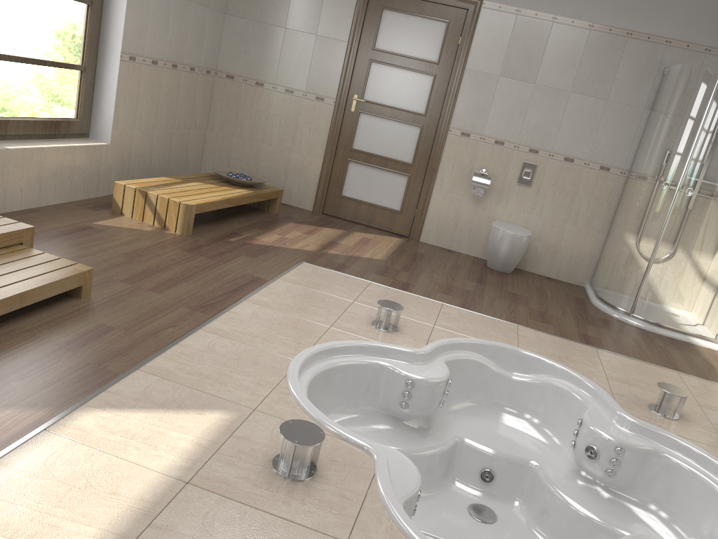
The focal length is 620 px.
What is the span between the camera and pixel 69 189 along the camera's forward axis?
4.35 meters

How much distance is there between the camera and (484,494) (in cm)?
323

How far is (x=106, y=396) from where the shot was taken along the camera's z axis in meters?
2.17

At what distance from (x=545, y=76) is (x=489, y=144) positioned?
2.35 feet

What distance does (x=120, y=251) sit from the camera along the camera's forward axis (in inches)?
143

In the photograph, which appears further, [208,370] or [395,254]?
[395,254]

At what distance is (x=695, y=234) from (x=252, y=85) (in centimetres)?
397

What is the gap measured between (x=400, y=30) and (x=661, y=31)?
2117 millimetres

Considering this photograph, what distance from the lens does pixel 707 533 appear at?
2.67 m

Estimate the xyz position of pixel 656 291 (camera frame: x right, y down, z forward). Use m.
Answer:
(2.20, 0.16, 4.59)

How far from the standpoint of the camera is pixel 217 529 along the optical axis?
5.52 ft

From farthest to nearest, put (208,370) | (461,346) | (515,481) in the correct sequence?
(461,346)
(515,481)
(208,370)

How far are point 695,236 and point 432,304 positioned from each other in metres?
2.01

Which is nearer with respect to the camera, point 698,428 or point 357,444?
point 357,444

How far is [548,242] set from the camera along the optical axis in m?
5.52

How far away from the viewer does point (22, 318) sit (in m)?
2.57

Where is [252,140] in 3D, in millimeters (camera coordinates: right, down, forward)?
(-1026, -1241, 5966)

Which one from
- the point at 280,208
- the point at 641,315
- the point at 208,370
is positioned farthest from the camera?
the point at 280,208

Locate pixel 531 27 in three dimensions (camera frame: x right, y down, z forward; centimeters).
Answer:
(143, -201, 518)

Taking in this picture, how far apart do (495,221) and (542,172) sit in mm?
585

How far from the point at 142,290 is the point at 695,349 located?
375cm

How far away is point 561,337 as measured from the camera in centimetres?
397
